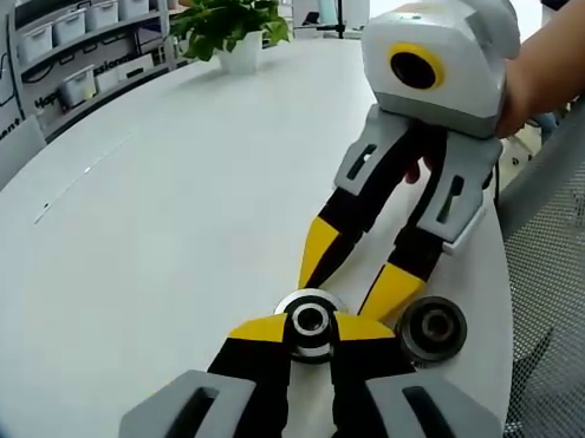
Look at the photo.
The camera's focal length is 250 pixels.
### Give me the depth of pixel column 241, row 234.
I'd estimate 19.9 centimeters.

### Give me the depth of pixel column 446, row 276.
I'd estimate 15.1 centimeters.

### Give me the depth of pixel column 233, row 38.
I'd estimate 54.9 centimeters.

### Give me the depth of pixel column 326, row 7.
I'd estimate 142.2 centimeters.

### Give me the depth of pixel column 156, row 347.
I'd estimate 13.3 centimeters.

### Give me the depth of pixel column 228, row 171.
I'd estimate 26.4 centimeters.

